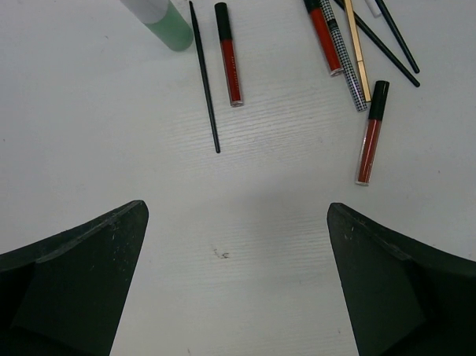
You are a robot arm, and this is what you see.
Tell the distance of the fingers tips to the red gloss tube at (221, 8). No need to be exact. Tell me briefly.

That's about 240 millimetres.

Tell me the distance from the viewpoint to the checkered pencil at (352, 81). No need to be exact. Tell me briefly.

The camera is 299 millimetres from the checkered pencil at (352, 81).

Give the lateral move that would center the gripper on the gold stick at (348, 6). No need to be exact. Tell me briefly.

100 millimetres right, roughly.

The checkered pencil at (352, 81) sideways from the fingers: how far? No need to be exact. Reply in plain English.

105 millimetres right to line up with the checkered pencil at (352, 81).

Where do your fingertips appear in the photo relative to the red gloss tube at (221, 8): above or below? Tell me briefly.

The fingertips appear below the red gloss tube at (221, 8) in the photo.

